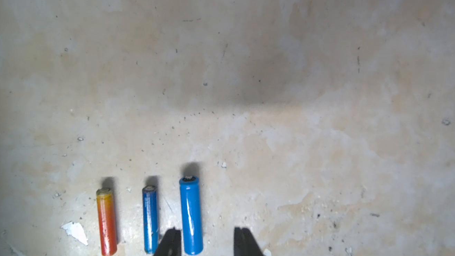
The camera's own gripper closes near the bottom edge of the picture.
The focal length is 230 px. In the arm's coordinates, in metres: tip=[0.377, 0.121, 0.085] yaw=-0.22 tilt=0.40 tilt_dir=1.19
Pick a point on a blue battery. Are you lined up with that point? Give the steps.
Blue battery: at (189, 184)
Where the gripper would land: (192, 184)
Gap right in the picture ≈ -0.002 m
Gap up in the picture ≈ 0.001 m
Picture right, in the arm's axes = (cos(yaw), sin(yaw)) = (cos(-0.22), sin(-0.22)) = (0.976, -0.218)
Picture up, in the arm's axes = (-sin(yaw), cos(yaw)) = (0.218, 0.976)
Move = gap right * picture right + gap up * picture up = -0.002 * (0.976, -0.218) + 0.001 * (0.218, 0.976) = (-0.002, 0.001) m
Target = tip + move = (0.377, 0.121) + (-0.002, 0.001) = (0.375, 0.122) m
Distance to move = sqrt((-0.002)^2 + 0.001^2) = 0.002 m
Lined up (within 0.02 m)? 0.002 < 0.02, so yes
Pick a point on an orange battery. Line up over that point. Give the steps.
Orange battery: at (104, 194)
Where the gripper would land: (192, 184)
Gap right in the picture ≈ -0.058 m
Gap up in the picture ≈ -0.006 m
Picture right, in the arm's axes = (cos(yaw), sin(yaw)) = (cos(-0.22), sin(-0.22)) = (0.976, -0.218)
Picture up, in the arm's axes = (-sin(yaw), cos(yaw)) = (0.218, 0.976)
Move = gap right * picture right + gap up * picture up = -0.058 * (0.976, -0.218) + (-0.006) * (0.218, 0.976) = (-0.058, 0.007) m
Target = tip + move = (0.377, 0.121) + (-0.058, 0.007) = (0.319, 0.128) m
Distance to move = sqrt((-0.058)^2 + 0.007^2) = 0.058 m
Lined up before the move (within 0.02 m)? 0.058 >= 0.02, so no
